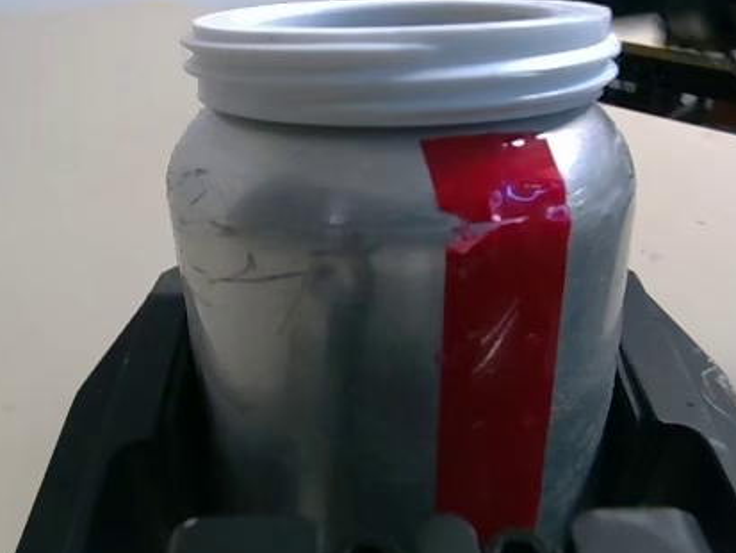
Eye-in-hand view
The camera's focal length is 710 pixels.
the spot at (637, 387) z distance from camera ... 9cm
the spot at (501, 102) depth estimate ... 7cm
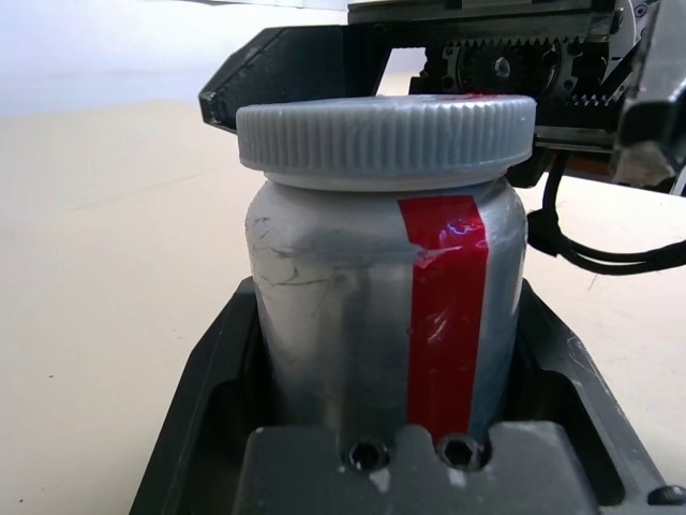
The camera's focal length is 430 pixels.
the spot at (550, 109) z distance from camera ... 13cm
the spot at (423, 332) depth estimate ... 7cm
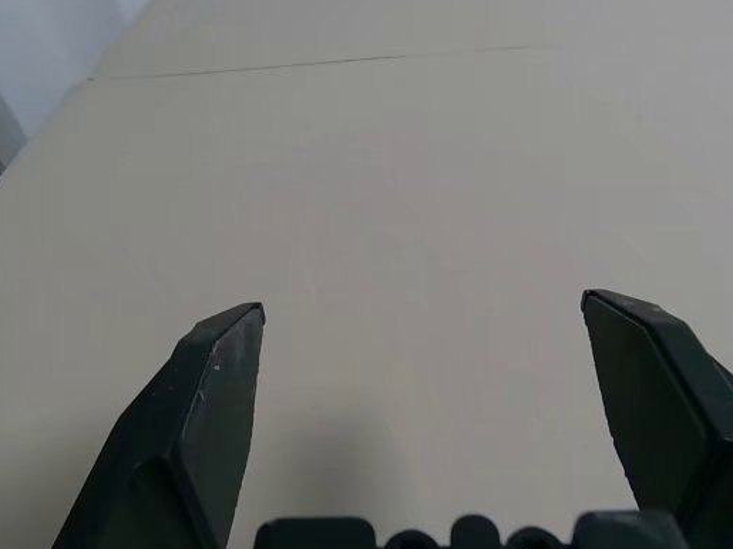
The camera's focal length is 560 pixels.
the spot at (137, 545) z distance from camera ... 7cm
the spot at (353, 494) depth estimate ... 17cm
